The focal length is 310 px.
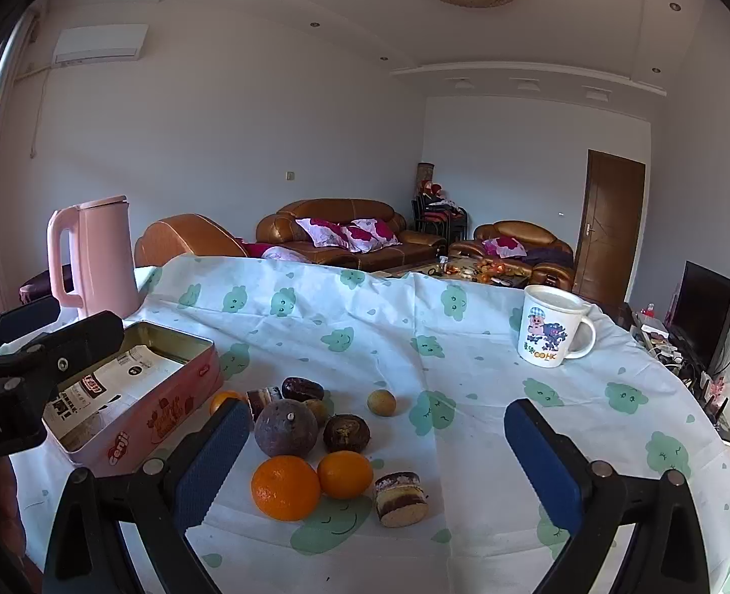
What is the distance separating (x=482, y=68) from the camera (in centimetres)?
288.2

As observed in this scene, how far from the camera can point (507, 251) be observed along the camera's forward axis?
3.261 m

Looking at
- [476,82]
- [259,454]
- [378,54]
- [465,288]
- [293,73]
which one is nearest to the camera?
[259,454]

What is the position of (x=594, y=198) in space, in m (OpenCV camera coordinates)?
(3.044, -1.366, 3.148)

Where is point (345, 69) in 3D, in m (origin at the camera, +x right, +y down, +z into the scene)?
(-0.257, -2.748, 2.995)

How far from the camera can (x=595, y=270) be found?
3.316m

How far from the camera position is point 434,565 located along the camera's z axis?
0.437 feet

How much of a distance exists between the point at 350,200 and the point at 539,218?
2.567 m

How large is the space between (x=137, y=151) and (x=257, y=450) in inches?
101.84

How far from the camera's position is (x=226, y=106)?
7.129 ft

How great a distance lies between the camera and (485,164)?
4013 mm

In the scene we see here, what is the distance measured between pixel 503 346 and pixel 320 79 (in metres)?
3.522

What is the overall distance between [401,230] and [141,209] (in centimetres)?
298.9

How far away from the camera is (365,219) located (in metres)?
3.369

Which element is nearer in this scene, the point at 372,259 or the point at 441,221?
the point at 372,259

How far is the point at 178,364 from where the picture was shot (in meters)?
0.325

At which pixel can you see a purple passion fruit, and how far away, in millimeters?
(286, 429), 203 millimeters

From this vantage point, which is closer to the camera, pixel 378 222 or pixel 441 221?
pixel 378 222

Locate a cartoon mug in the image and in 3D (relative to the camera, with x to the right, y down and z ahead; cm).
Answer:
(554, 328), at (25.0, 3.9, 35.3)

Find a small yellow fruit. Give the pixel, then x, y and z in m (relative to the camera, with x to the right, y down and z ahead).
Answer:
(381, 402), at (0.015, 0.098, 0.278)
